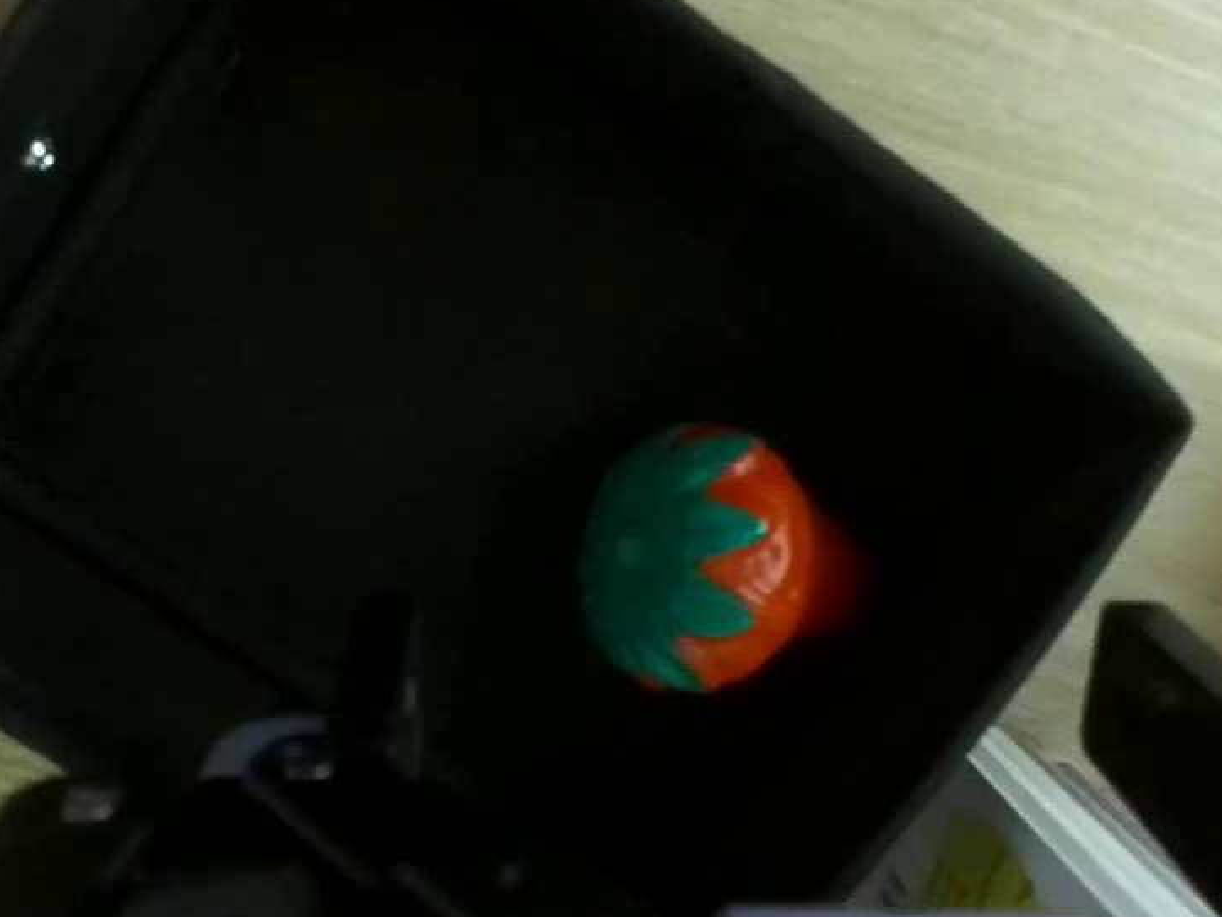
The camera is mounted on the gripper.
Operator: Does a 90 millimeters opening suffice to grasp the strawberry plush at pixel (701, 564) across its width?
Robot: yes
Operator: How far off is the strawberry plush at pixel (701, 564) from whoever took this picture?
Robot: about 200 millimeters
